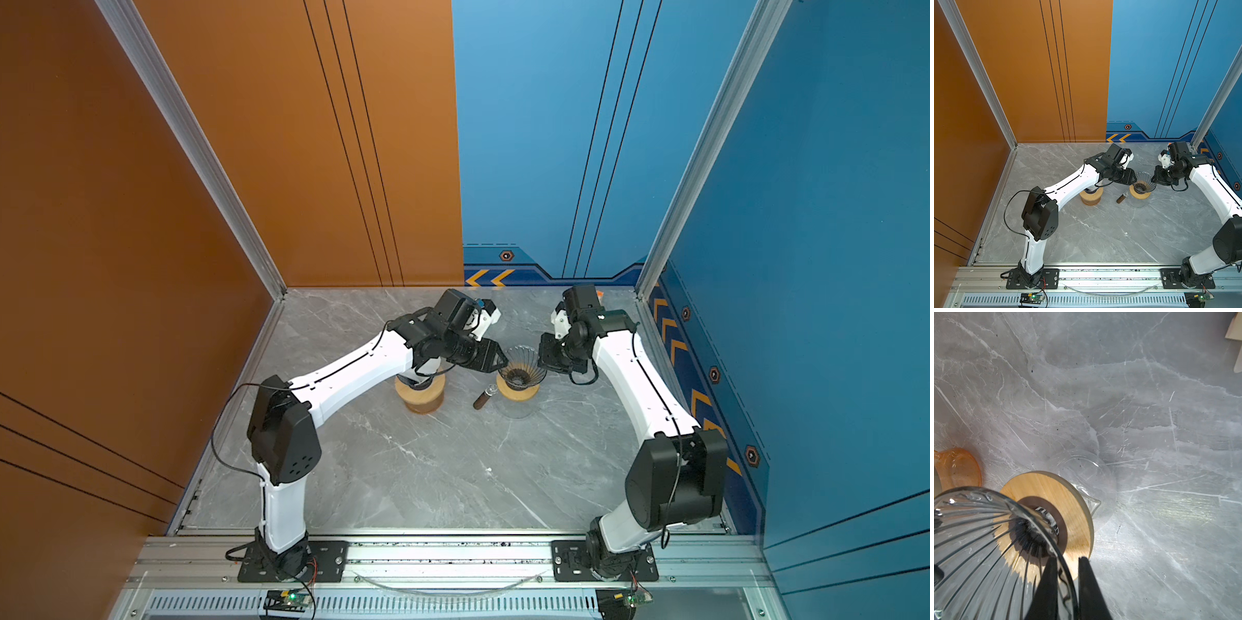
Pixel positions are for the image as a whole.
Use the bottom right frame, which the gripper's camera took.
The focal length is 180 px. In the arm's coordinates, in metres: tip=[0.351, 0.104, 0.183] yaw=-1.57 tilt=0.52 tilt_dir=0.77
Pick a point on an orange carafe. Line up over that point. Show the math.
Orange carafe: pixel (958, 465)
Where the gripper would land: (1091, 527)
Error right in the image ≈ -0.271 m
Error up in the image ≈ 0.026 m
Image right, in the arm's axes = (cos(yaw), sin(yaw)) = (cos(-1.57), sin(-1.57)) = (0.001, -1.000)
Image up, in the arm's axes = (-sin(yaw), cos(yaw)) = (1.000, 0.001)
Move = error right × image right + error up × image up = -0.271 × (0.001, -1.000) + 0.026 × (1.000, 0.001) = (0.026, 0.271) m
New position = tip + move = (0.351, 0.104) + (0.026, 0.271) = (0.377, 0.375) m
Distance to move = √(0.026² + 0.271²) = 0.272 m
Already lined up (within 0.02 m)? 0.272 ≥ 0.02, so no
